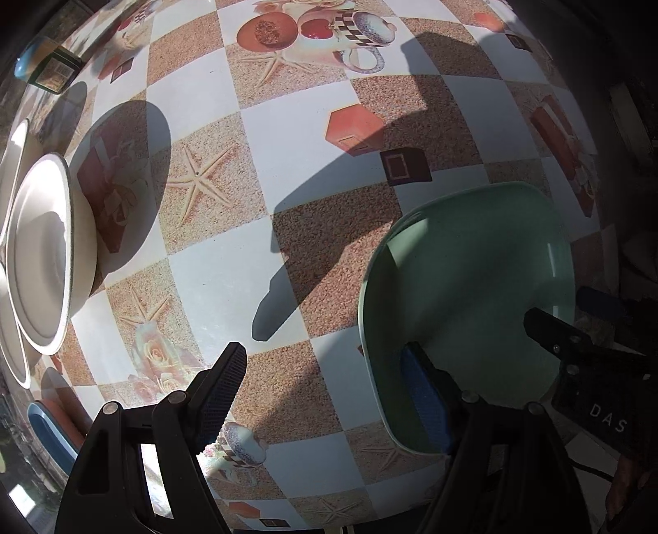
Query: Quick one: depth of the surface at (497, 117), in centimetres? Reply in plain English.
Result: Estimated at 10.6cm.
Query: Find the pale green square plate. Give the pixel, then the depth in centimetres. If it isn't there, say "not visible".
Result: (473, 287), 10.8cm
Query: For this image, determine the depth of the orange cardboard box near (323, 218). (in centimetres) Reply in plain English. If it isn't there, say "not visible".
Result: not visible
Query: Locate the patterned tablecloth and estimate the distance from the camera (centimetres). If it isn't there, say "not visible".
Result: (205, 266), 11.5cm
